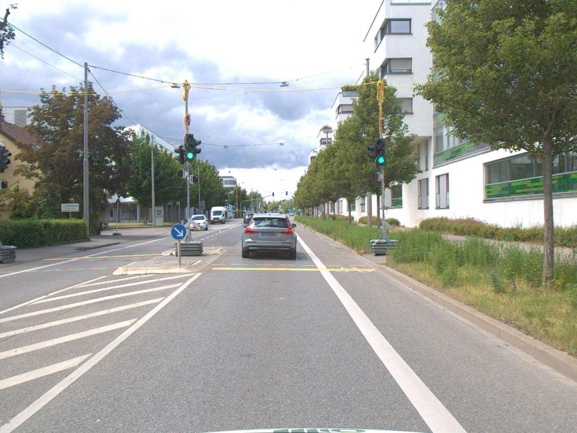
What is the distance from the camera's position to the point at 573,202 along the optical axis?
905 inches

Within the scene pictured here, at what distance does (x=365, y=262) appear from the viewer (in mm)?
18728

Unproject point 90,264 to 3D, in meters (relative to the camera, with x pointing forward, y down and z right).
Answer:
(19.39, 1.53, -6.59)

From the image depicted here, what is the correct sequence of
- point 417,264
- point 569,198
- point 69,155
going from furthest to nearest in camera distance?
point 69,155, point 569,198, point 417,264

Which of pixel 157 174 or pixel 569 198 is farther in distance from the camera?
pixel 157 174

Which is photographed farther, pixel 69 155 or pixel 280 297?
pixel 69 155

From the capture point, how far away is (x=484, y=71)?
30.7 ft

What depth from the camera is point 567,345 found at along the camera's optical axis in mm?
6260

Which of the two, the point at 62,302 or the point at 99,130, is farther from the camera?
the point at 99,130

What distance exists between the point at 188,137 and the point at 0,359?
15083 millimetres

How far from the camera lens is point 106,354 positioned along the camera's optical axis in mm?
6400

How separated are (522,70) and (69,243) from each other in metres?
27.5

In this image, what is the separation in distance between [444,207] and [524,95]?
32558 millimetres

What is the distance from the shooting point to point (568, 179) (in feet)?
77.3

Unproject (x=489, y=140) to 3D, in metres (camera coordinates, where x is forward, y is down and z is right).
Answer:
(10.64, -1.33, 3.68)

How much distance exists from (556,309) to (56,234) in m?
27.0

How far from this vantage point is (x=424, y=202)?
46853 millimetres

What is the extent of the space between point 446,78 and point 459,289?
12.6ft

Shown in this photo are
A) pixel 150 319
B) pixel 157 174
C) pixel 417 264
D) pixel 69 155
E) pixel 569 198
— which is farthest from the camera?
pixel 157 174

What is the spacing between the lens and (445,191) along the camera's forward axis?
4107 centimetres

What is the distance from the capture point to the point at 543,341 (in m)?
6.54

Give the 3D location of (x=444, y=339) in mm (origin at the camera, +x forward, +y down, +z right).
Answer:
(7219, 1450, 1929)

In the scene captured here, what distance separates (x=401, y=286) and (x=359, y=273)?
264 centimetres
